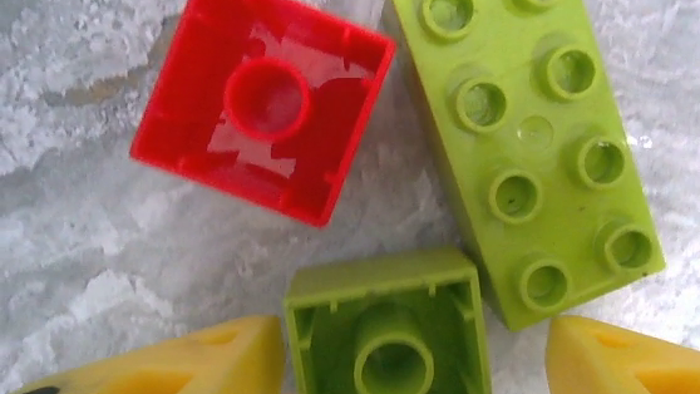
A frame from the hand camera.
[request] Is it a move to the right to line the TCP up with the green brick at (492, 28)?
[reply] yes
